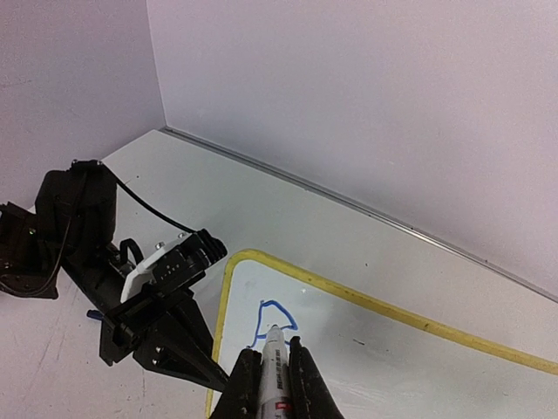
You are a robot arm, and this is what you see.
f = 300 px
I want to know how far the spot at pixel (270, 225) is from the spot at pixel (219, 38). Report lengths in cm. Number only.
38.4
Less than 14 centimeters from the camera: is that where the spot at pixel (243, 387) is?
Yep.
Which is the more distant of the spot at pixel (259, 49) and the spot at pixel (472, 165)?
spot at pixel (259, 49)
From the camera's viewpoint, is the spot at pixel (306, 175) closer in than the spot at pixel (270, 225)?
Nope.
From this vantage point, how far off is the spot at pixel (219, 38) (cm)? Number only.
53.1
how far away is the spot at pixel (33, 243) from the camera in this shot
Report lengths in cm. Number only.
21.4
